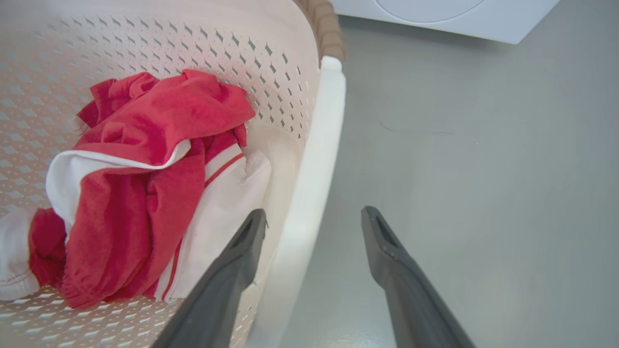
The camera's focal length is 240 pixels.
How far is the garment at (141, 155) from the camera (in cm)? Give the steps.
Real span: about 18.2 cm
Edge pixels: (57, 288), (195, 71)
Span in pixels = sqrt((195 - 57)^2 + (288 - 71)^2) = 257 px
Distance = focal length * real span / span in pixels = 240 * 18.2 / 257 = 17.0 cm
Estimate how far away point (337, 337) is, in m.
0.22
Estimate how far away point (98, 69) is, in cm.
21.2
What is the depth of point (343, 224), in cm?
23.7
